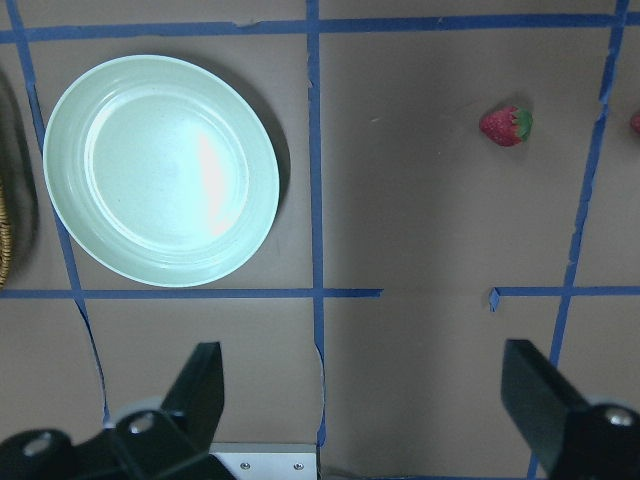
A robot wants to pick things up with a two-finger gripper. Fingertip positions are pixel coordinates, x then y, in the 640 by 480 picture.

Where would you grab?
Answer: [[488, 153], [521, 93]]

